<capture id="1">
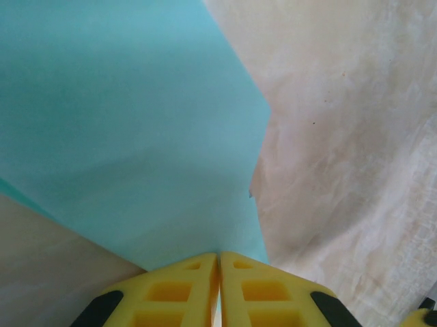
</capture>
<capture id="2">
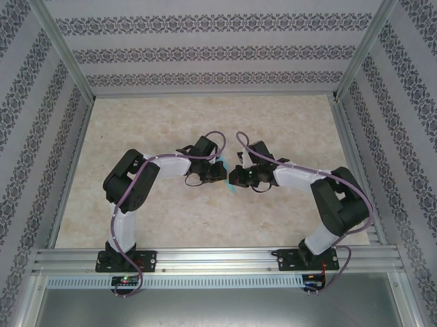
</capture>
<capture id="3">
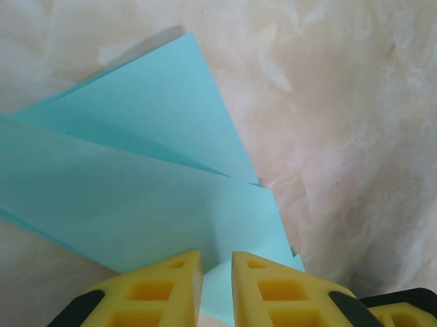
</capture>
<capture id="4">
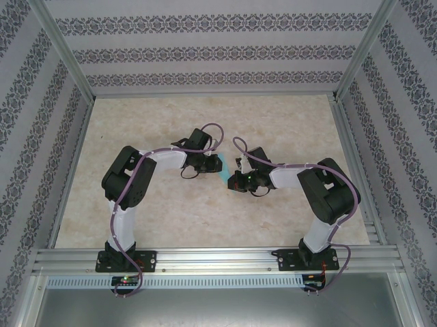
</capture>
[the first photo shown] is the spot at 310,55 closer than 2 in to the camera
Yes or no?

no

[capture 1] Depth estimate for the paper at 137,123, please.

2.5 in

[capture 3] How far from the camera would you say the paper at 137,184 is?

3.2 in

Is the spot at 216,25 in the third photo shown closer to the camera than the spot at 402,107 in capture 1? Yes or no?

yes

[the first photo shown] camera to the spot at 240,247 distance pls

3.9 in

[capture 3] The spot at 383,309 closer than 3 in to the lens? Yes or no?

no

